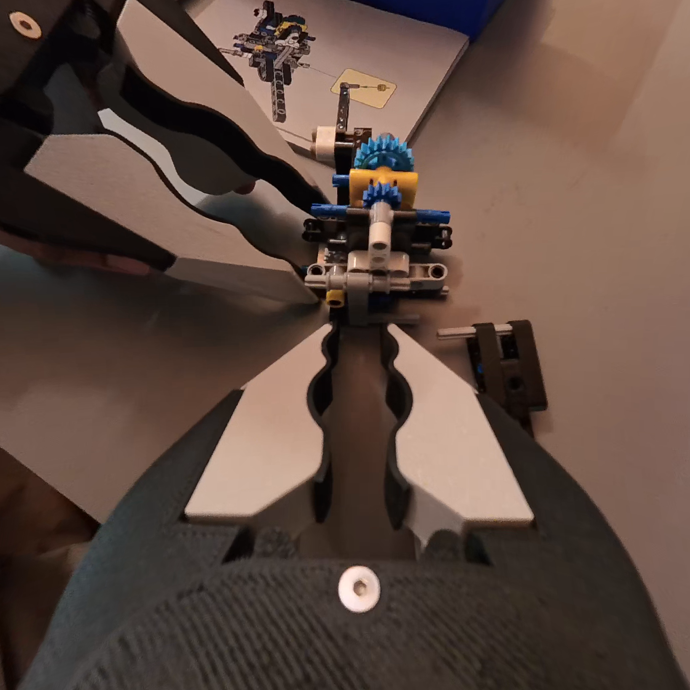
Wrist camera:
[INFO] camera-to-point at <611, 76> distance: 207 mm.
[INFO] the point at <583, 229> camera depth: 173 mm.
[INFO] farther object (the point at <152, 228> | the point at <468, 317>): The point at <468, 317>.
[INFO] farther from lens, the point at <211, 277> or the point at <426, 195>: The point at <426, 195>.
